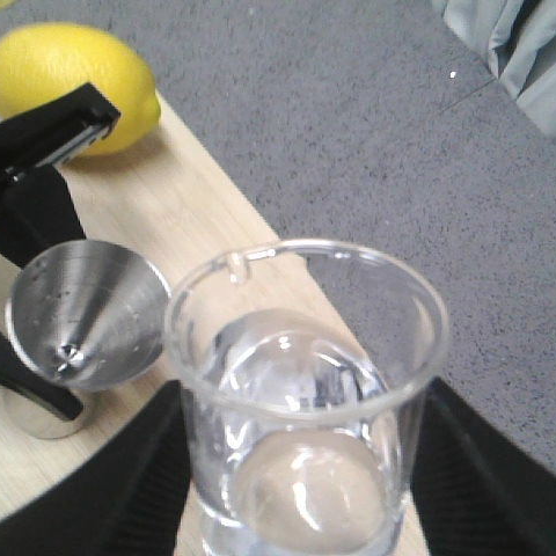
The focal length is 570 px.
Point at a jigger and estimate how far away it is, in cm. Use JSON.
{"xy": [88, 300], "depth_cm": 17.9}
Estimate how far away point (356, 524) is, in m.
0.123
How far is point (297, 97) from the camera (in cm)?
43.2
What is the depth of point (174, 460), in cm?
9.6
